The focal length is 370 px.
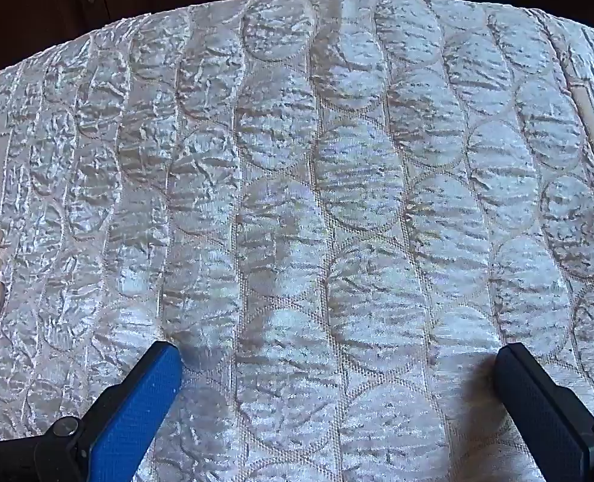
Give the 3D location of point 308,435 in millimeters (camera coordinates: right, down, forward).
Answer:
(2, 52, 90)

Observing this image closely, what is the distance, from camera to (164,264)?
12.5 centimetres

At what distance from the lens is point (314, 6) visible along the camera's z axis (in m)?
0.14

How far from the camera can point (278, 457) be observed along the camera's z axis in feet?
0.28

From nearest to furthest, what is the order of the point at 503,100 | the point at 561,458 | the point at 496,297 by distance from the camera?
the point at 561,458
the point at 496,297
the point at 503,100

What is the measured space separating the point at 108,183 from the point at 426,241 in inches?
5.01

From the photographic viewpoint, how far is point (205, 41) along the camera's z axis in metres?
0.14

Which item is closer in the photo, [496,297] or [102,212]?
[496,297]

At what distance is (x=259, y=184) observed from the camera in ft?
0.44

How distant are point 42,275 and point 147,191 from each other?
0.191 ft

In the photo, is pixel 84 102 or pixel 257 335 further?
pixel 84 102

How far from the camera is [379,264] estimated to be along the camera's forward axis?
0.12m

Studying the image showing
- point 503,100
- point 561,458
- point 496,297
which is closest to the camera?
point 561,458

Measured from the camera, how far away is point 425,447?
0.09 m

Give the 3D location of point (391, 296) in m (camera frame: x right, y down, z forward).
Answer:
(0.029, 0.017, 0.110)

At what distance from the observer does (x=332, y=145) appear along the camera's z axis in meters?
0.13

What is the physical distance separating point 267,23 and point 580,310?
0.553 ft

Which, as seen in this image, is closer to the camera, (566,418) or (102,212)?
(566,418)

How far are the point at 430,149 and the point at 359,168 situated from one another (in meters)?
0.03

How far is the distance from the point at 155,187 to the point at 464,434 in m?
0.14

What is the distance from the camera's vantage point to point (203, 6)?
0.15 meters

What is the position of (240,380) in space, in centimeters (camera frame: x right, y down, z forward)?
(-1.7, 4.0, 10.1)

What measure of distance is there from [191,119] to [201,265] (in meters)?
0.06
